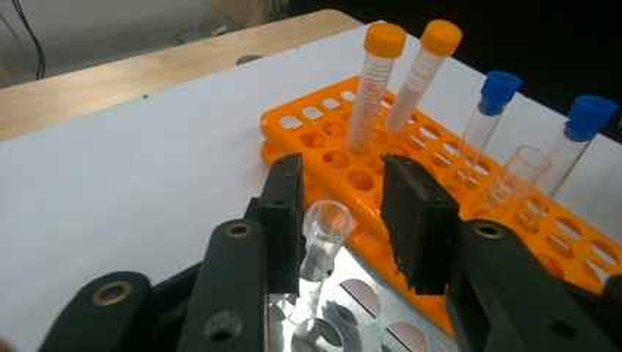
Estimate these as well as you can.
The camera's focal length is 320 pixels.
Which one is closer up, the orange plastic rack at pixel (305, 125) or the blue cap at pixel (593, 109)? I'd say the blue cap.
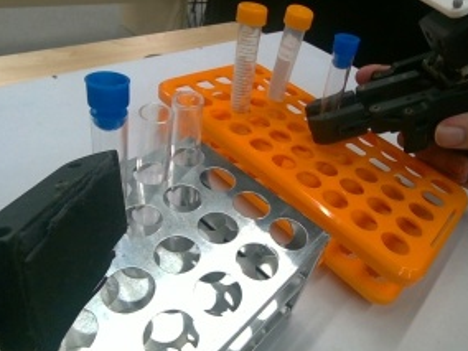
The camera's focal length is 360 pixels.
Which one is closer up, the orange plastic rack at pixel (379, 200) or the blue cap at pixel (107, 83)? I'd say the blue cap.
